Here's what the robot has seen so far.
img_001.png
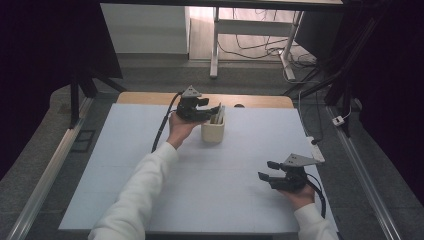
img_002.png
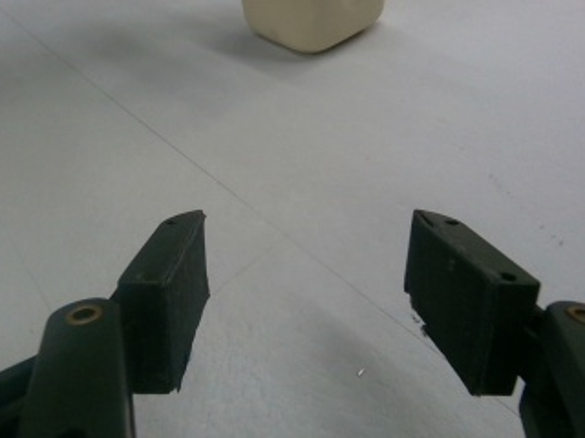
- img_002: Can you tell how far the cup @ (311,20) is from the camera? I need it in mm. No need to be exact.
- About 242 millimeters.
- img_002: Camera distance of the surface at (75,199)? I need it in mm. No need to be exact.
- Looks like 195 millimeters.
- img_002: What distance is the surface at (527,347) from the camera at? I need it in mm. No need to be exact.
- Its depth is about 71 millimeters.
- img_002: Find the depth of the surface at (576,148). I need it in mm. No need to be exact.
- Looks like 193 millimeters.
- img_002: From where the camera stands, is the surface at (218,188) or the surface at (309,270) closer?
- The surface at (309,270), by the look of it.
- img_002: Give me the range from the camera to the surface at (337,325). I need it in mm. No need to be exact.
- Its depth is about 143 millimeters.
